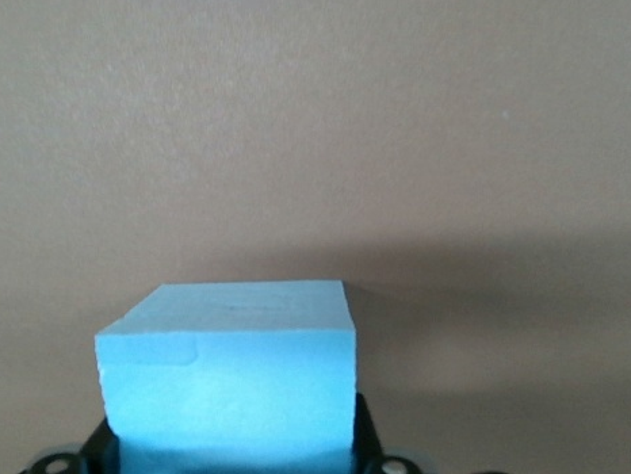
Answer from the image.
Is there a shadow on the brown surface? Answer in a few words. Yes, there is a shadow.
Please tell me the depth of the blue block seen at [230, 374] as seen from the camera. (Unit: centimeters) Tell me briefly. About 12.2 centimetres.
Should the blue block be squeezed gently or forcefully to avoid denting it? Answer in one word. Gently
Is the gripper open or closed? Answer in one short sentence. The gripper is partly open, with the block between its black fingers.
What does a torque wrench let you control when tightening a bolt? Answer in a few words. How much torque is applied
